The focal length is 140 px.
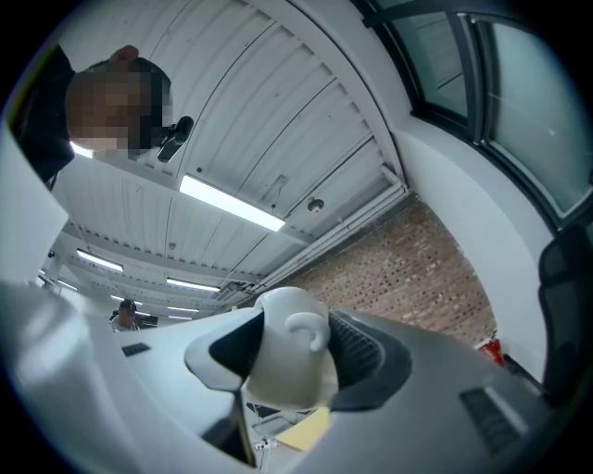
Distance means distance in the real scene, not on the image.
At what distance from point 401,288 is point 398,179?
1.355 metres

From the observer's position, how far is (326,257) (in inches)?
94.38

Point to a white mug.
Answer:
(286, 356)

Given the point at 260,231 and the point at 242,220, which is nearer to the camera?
the point at 242,220

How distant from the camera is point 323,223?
2346mm

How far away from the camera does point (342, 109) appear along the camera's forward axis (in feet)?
3.352

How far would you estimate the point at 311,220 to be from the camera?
7.282ft

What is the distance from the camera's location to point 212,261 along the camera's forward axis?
8.181 feet

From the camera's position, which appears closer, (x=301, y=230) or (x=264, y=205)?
(x=264, y=205)

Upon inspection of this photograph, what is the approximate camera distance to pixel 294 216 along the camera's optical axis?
2.044 meters

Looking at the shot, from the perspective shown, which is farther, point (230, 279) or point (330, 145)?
point (230, 279)

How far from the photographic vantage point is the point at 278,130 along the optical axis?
110.1 centimetres

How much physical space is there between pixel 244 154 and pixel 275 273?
2.066 meters

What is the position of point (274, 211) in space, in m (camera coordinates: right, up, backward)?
(-0.312, 0.350, -1.891)

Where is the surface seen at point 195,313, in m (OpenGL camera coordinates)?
(-3.891, -2.941, -4.284)

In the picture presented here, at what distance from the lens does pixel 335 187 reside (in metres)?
1.784

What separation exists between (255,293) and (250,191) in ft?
9.078

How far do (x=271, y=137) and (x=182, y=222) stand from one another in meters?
1.614
